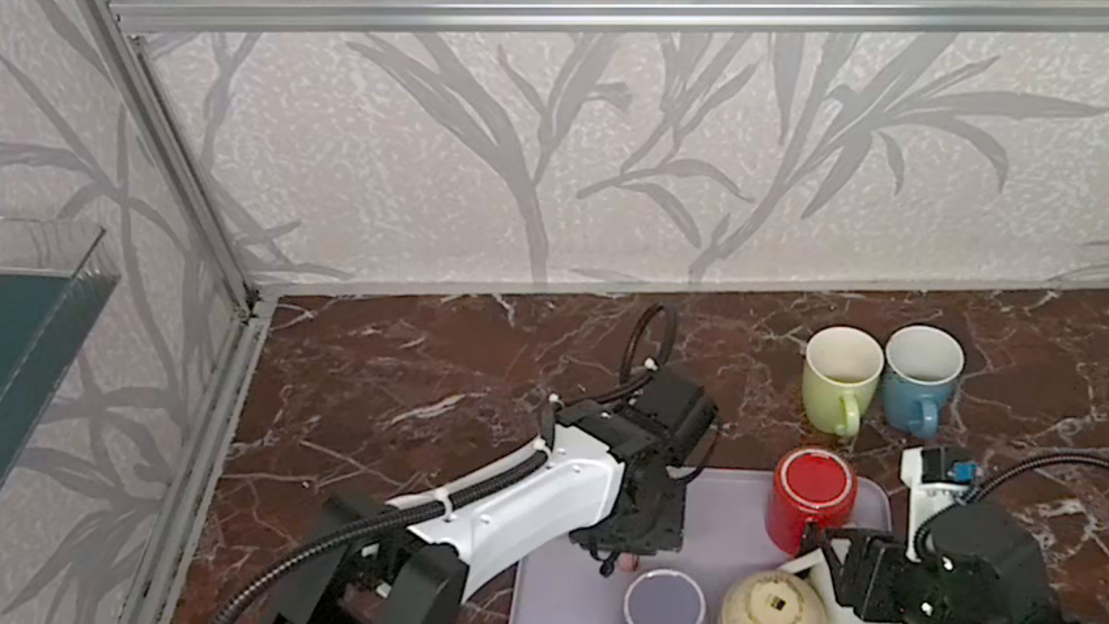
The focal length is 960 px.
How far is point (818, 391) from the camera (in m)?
1.027
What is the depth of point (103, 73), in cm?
98.6
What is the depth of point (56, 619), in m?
0.916
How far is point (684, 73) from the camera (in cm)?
105.4
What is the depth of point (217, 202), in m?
1.161
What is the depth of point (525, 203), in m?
1.183
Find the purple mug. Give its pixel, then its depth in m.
(665, 622), 0.859 m
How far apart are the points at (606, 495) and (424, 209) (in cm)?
64.7
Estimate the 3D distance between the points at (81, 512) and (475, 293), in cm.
50.2
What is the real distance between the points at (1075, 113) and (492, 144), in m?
0.668
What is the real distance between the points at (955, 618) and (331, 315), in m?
0.863
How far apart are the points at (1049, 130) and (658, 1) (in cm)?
48.1
